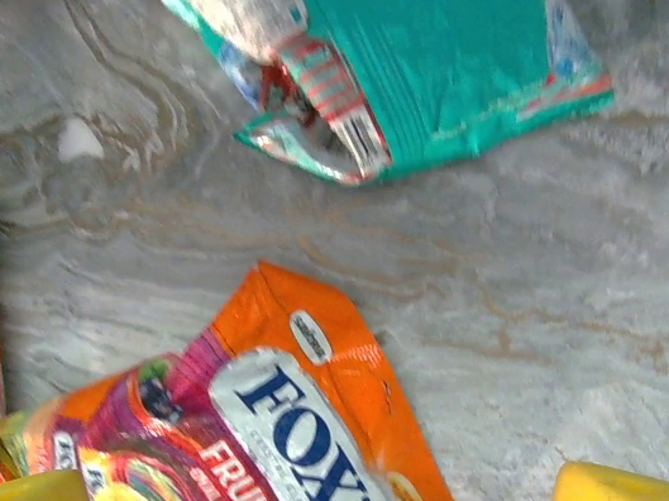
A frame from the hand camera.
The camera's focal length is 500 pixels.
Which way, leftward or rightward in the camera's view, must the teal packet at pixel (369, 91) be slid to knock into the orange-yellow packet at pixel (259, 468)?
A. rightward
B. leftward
B

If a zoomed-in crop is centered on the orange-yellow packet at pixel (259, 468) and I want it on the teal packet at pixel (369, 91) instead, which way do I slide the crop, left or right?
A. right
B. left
A

